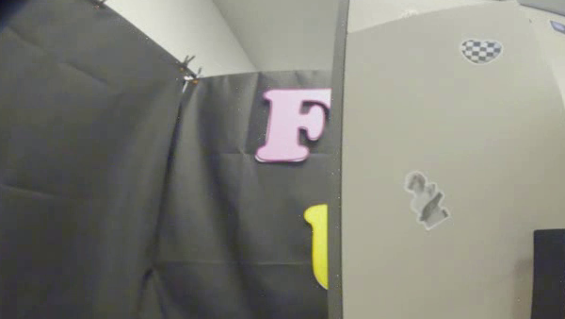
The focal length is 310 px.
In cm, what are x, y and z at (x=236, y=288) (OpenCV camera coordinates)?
(-16.7, 45.3, 88.4)

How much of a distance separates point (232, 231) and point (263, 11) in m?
2.457

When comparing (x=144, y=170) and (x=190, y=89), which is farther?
(x=190, y=89)

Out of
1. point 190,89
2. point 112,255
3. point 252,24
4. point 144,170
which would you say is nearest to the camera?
point 112,255

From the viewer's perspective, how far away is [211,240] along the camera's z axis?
0.963 meters

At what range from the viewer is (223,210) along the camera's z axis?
101.2 centimetres

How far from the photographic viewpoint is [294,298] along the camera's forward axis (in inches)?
33.68

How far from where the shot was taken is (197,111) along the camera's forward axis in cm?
122.7

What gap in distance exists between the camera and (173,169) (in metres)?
1.097

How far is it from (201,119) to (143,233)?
0.547 metres

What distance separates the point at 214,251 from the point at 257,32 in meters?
2.627

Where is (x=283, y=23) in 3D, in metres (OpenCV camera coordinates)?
(-0.084, -1.520, 2.688)

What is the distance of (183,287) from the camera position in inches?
34.85

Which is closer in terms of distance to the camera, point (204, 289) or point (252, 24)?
point (204, 289)

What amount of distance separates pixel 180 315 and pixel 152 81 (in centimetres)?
95.0

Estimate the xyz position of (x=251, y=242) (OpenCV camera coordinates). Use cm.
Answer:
(-10.8, 29.9, 95.6)

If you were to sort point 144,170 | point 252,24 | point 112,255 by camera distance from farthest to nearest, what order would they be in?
point 252,24, point 144,170, point 112,255

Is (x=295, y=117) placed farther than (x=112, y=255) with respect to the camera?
Yes

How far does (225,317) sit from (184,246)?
11.75 inches

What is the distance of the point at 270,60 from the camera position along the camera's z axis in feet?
10.681

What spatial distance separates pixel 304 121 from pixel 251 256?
0.592 metres

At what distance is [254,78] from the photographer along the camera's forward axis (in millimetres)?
1297

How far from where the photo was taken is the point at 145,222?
936 mm
